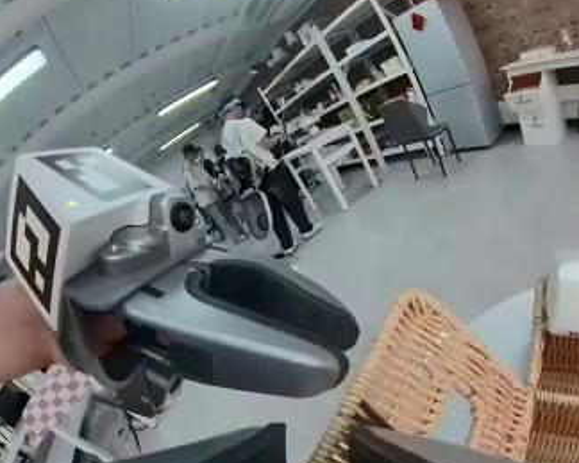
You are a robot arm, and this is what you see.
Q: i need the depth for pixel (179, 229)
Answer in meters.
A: approximately 0.149 meters
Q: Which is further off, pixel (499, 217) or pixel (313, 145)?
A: pixel (313, 145)
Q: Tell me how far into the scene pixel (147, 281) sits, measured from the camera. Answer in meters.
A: approximately 0.116 meters
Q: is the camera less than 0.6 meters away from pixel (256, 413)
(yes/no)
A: no
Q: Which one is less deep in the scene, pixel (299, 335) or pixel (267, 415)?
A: pixel (299, 335)
